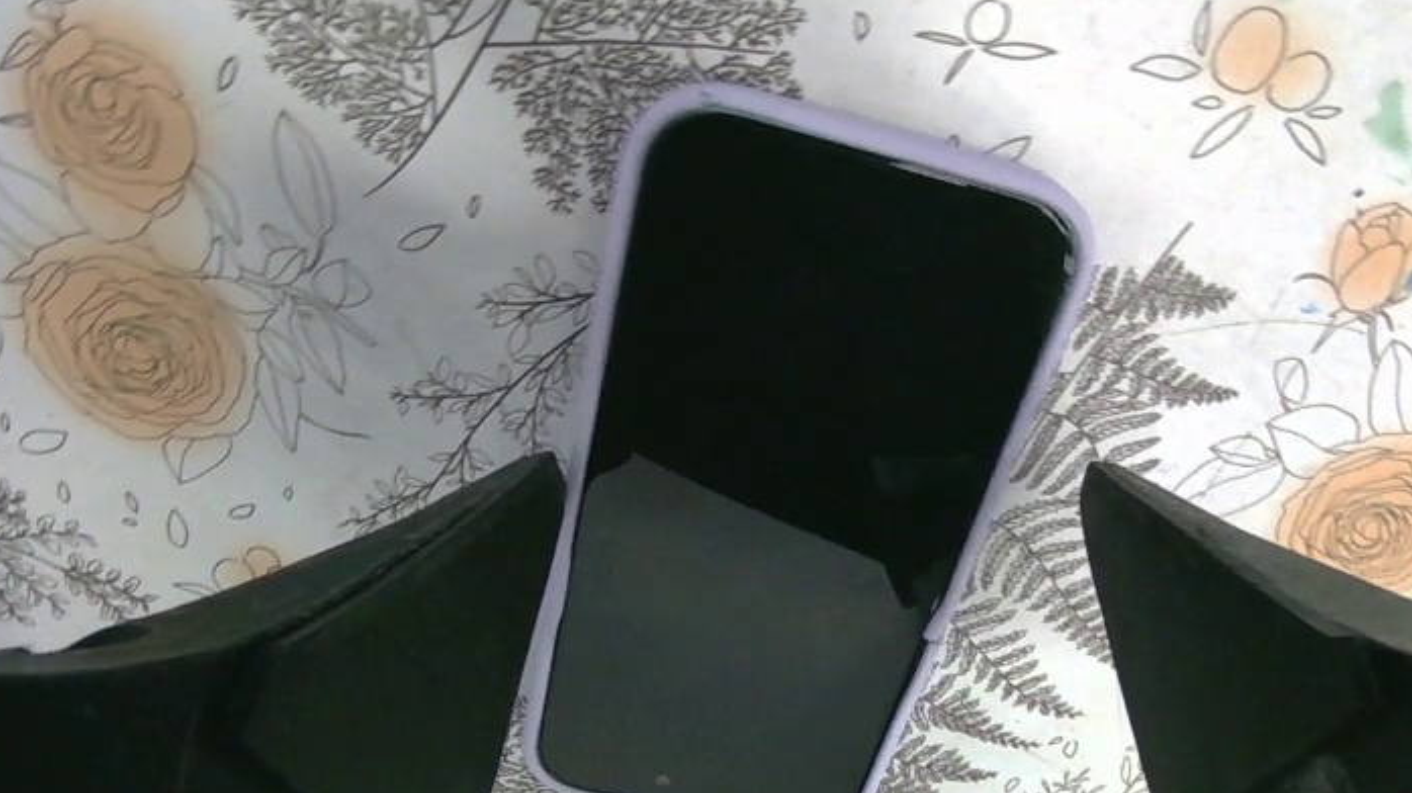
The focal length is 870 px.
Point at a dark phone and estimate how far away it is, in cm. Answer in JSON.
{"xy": [846, 284], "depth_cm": 14.2}
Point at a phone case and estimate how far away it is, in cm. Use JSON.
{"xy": [905, 146], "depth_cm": 13.7}
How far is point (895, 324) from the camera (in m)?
0.145
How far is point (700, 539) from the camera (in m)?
0.162
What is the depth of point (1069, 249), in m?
0.143
